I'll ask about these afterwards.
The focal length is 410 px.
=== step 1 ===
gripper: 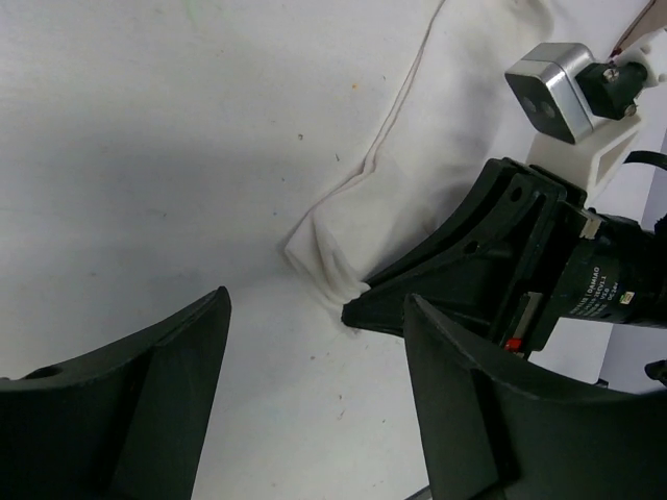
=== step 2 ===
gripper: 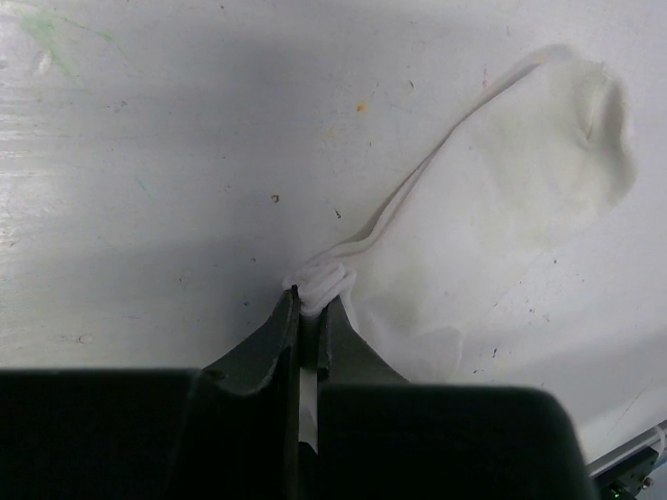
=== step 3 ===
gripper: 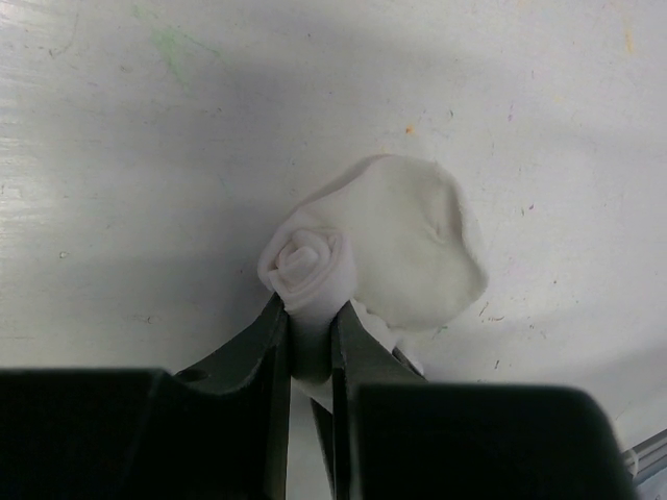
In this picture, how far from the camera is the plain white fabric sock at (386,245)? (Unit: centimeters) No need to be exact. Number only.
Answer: 17
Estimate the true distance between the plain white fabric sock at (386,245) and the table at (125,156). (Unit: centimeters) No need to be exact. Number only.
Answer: 10
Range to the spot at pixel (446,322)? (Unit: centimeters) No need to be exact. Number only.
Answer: 21
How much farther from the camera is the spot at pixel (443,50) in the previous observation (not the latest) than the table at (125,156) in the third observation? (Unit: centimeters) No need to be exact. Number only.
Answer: 3
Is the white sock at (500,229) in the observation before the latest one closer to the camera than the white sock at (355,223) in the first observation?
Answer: yes
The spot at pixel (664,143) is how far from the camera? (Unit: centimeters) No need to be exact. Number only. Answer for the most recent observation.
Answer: 26
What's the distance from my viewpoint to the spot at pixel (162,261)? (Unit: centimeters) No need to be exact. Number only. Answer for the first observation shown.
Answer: 18
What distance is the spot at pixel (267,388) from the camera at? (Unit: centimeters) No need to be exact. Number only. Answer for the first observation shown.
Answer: 23
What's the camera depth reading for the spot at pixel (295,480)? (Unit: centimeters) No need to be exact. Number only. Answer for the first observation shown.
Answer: 26
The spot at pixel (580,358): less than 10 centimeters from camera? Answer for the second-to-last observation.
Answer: no
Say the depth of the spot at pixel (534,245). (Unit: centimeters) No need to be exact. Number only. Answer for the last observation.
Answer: 23
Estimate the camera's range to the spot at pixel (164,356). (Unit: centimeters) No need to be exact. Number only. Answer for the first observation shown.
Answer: 9
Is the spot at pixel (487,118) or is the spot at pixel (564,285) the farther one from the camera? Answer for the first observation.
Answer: spot at pixel (487,118)
